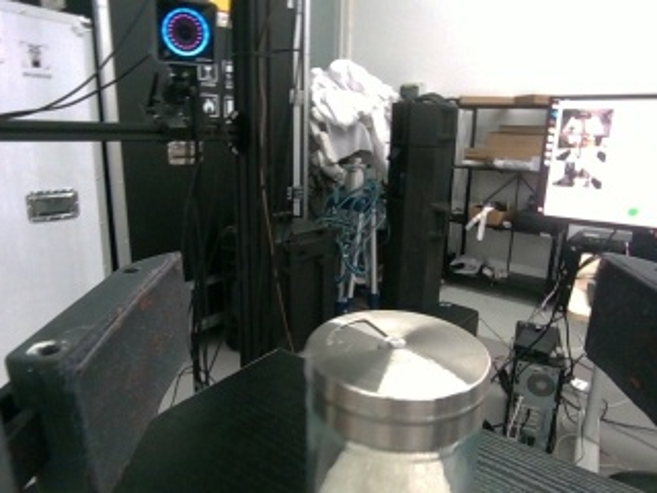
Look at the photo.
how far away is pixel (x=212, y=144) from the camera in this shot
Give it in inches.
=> 76.2 inches
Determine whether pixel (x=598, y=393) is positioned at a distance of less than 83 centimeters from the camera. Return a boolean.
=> False
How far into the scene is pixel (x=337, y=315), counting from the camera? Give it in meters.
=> 2.256 meters
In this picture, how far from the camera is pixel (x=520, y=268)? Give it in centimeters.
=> 294.3 centimeters
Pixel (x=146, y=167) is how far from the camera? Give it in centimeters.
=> 175.0 centimeters
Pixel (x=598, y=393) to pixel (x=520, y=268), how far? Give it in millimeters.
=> 1765 millimeters
